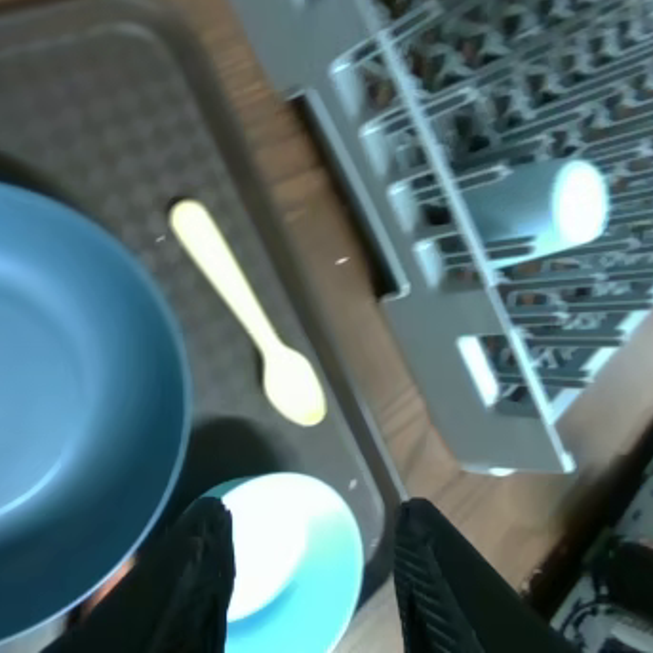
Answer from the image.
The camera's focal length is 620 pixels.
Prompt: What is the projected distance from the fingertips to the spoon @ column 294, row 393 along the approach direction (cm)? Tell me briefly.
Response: Around 26.4 centimeters to go.

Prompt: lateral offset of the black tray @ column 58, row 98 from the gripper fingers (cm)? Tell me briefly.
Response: 13.7 centimeters to the left, approximately.

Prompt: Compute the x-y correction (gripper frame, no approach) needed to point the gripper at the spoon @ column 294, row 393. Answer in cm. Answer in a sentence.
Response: You'd move 0.9 centimeters to the left and 15.1 centimeters down.

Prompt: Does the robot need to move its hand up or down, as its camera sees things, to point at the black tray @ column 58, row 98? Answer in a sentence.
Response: Camera frame says up.

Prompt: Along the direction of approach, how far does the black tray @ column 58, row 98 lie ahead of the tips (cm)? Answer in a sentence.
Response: The black tray @ column 58, row 98 is 28.1 centimeters ahead.

